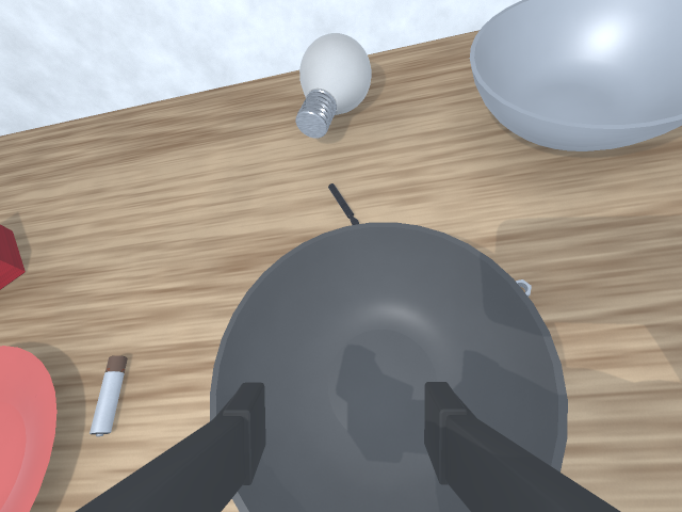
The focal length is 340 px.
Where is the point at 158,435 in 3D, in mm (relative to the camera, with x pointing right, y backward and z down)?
(-105, -196, 103)

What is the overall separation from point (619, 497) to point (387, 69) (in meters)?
0.34

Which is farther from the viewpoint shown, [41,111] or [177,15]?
[41,111]

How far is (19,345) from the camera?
0.25 metres

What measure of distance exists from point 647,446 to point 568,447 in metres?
0.03

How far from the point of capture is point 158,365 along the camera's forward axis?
0.22 meters

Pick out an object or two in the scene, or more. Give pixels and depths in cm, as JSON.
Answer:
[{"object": "battery", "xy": [109, 396], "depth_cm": 20.5}, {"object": "bowl", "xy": [372, 363], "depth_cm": 18.9}, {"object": "bulb", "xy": [331, 81], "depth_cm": 25.7}]

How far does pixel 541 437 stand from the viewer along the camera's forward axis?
0.13 metres

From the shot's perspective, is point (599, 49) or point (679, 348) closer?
point (679, 348)

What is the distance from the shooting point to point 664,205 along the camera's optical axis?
8.05 inches

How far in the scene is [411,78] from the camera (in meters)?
0.31

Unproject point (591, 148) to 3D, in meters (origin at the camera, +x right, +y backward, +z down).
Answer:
(0.151, -0.205, -0.064)

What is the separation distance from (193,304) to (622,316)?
0.26m

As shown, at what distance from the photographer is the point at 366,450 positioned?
0.552 feet

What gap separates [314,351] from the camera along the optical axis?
0.20 m

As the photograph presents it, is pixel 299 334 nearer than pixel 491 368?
No

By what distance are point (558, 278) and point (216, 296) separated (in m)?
0.21

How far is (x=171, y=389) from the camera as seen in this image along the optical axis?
0.684 feet
